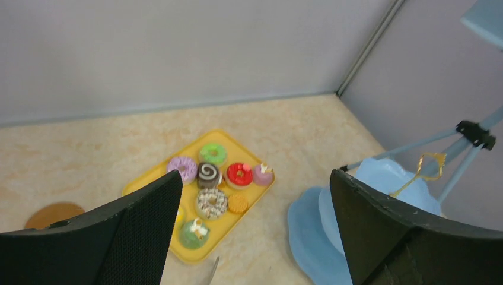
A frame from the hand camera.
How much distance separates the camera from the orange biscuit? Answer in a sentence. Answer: The depth at the orange biscuit is 568 mm.
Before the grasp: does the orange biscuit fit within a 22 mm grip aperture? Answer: no
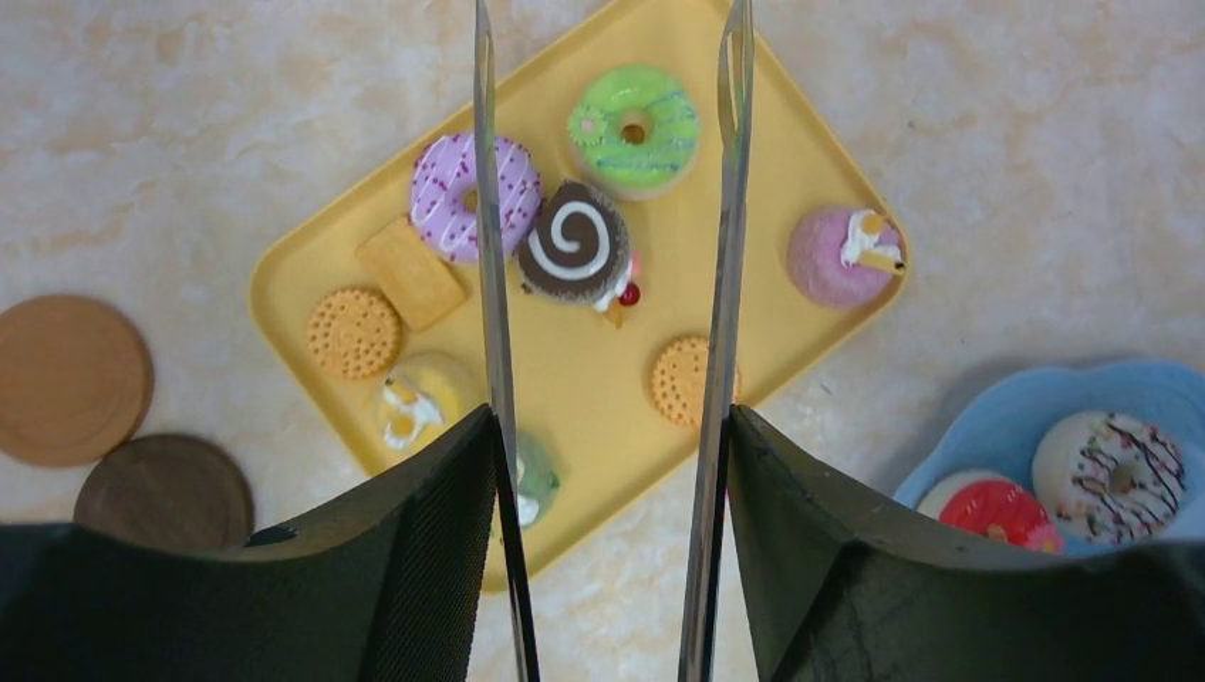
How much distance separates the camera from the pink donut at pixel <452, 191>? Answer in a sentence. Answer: The depth at the pink donut at pixel <452, 191> is 303 mm.
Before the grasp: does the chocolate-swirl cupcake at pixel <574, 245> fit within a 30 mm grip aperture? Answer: no
